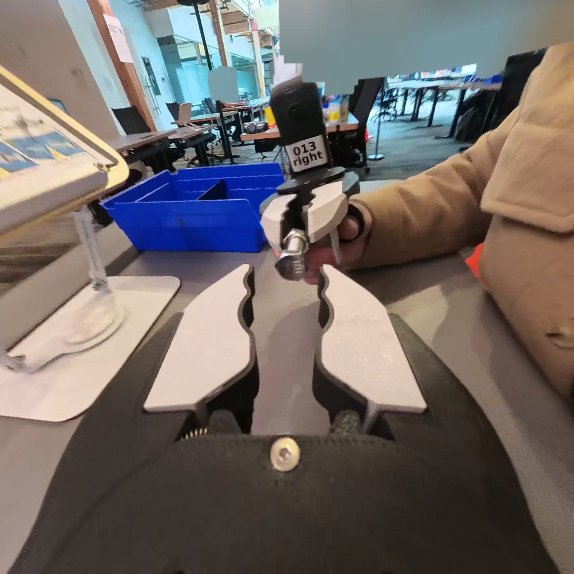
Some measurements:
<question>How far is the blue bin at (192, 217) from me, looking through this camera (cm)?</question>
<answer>Approximately 40.3 cm.</answer>
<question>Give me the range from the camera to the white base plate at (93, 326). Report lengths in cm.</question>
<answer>The depth is 31.7 cm.</answer>
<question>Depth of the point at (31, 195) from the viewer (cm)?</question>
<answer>Close to 21.1 cm.</answer>
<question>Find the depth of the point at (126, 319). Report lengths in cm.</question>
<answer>I'd say 33.3 cm.</answer>
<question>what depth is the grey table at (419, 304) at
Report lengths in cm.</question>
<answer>Maybe 29.9 cm.</answer>
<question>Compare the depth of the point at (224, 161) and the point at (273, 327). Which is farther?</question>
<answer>My answer is the point at (224, 161).</answer>
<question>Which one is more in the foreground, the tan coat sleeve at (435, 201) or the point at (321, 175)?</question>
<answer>Going with the point at (321, 175).</answer>
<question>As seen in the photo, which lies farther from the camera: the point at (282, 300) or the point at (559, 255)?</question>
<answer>It would be the point at (282, 300).</answer>
